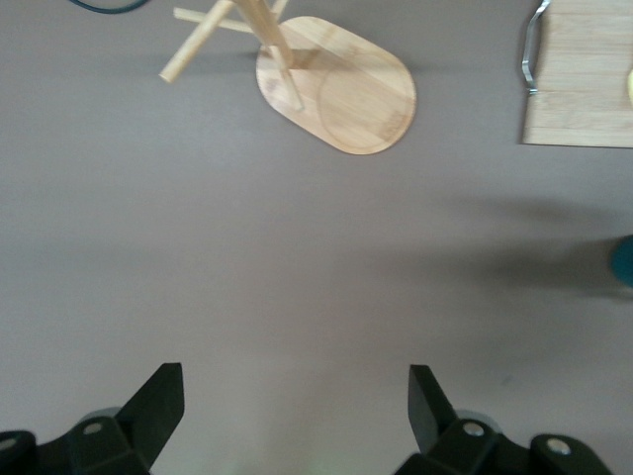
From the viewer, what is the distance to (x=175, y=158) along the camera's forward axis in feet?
1.800

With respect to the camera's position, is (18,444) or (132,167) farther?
(132,167)

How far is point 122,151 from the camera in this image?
1.806 feet

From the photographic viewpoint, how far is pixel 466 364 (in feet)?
1.953

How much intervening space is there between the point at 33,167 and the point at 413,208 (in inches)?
22.13

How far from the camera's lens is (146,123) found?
540 millimetres

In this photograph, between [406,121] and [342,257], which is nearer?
[406,121]

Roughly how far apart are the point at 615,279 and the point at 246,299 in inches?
21.50

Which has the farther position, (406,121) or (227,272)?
(227,272)

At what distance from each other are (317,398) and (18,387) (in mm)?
511

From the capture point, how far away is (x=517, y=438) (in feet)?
2.030

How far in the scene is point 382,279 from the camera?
572mm

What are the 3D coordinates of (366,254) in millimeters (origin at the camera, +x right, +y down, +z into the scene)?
(69, 19, 565)

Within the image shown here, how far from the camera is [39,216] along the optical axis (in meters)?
0.578

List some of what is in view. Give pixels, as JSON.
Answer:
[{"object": "cup", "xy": [623, 262]}]

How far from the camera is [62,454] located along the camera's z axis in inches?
3.93

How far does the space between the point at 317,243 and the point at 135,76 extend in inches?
13.60

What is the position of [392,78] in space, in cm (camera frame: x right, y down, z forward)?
(9.5, -21.4, 50.1)
